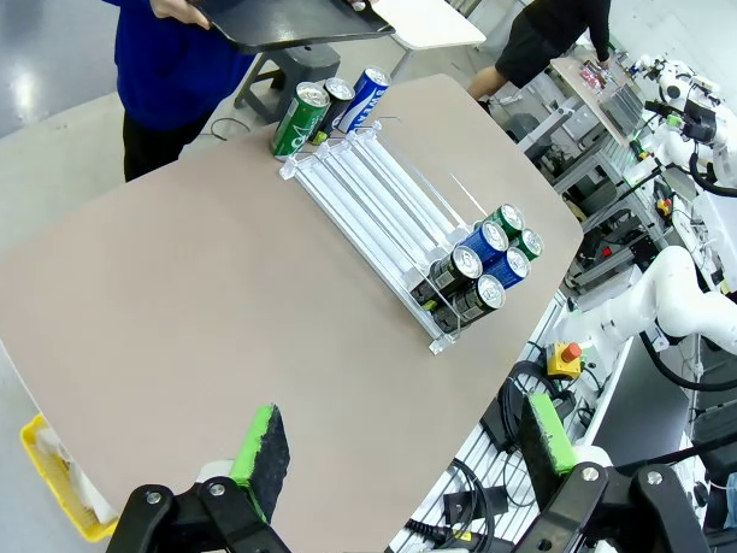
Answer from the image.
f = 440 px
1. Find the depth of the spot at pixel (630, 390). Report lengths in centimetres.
Maybe 103.5 cm.
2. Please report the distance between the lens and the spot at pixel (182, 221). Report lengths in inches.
I'd estimate 21.8 in.
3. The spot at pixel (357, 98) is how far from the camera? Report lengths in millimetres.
I'd estimate 722 mm.
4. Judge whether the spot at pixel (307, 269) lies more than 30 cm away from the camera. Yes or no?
Yes.
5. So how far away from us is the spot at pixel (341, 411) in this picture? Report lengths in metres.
I'd say 0.549 m.
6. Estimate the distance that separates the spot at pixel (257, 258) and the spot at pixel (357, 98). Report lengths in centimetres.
Just about 34.4 cm.
